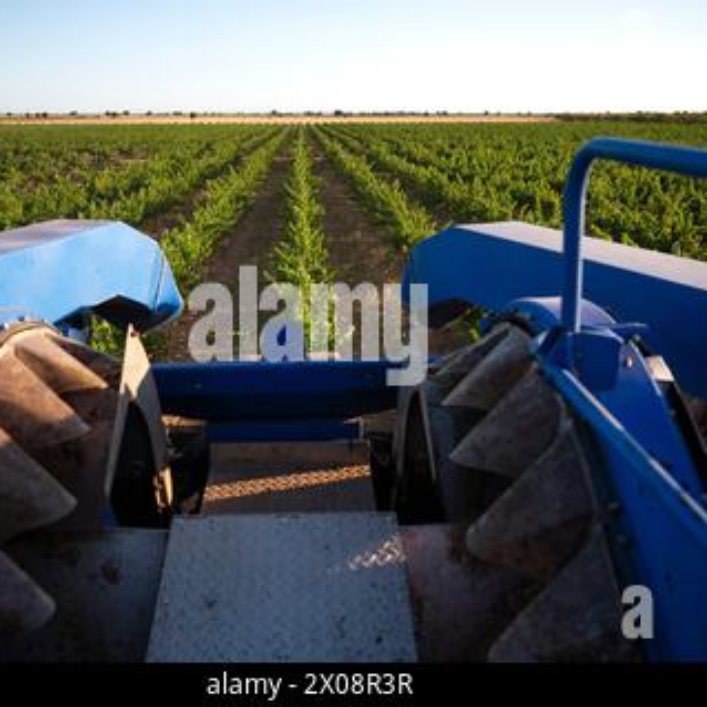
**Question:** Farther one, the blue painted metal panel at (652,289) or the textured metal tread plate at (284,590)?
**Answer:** The blue painted metal panel

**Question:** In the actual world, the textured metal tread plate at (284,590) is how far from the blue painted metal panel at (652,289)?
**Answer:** 144cm

